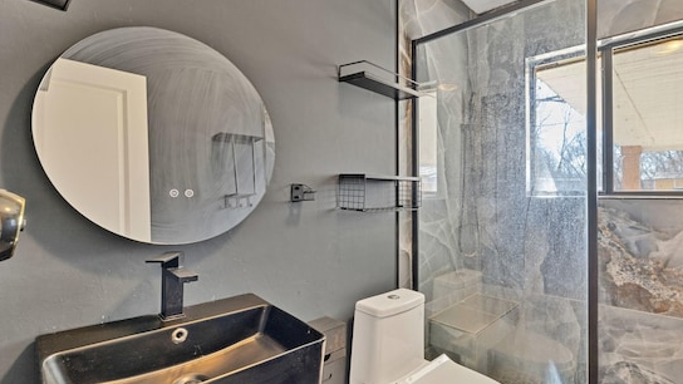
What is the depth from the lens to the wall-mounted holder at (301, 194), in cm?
150.4
